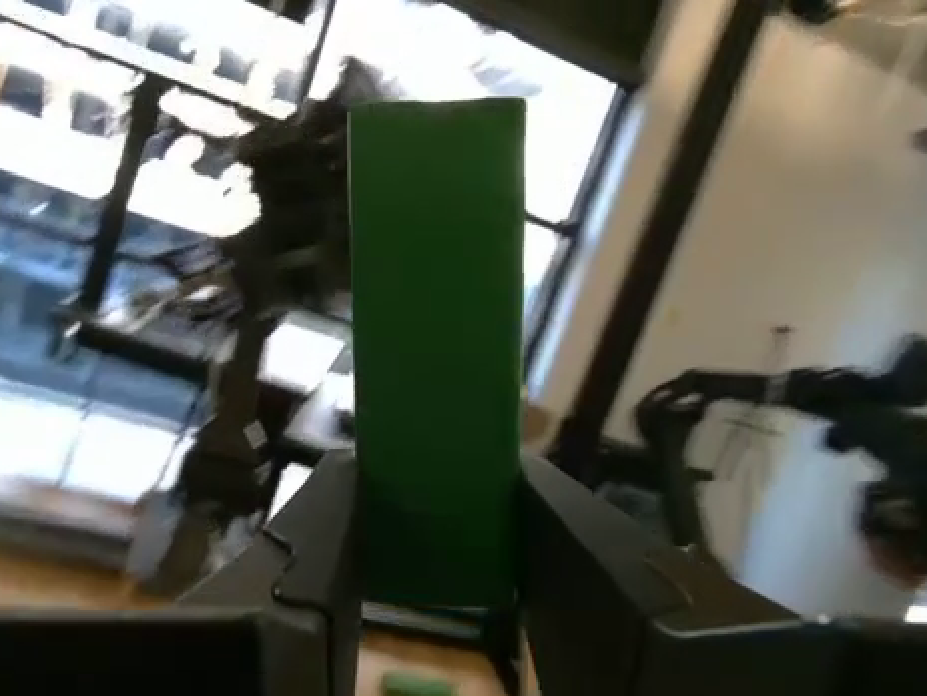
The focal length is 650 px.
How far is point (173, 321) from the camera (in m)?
1.207
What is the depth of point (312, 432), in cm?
113.7
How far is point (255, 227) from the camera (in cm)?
46.8
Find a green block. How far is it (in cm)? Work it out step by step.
Pixel: (436, 151)
Opposite edges: (437, 105), (437, 604)
Span in pixels = 604 − 105 = 499 px
True span ≈ 7.2 cm
Distance = focal length × true span ÷ span in pixels = 650 × 7.2 ÷ 499 = 9.4 cm
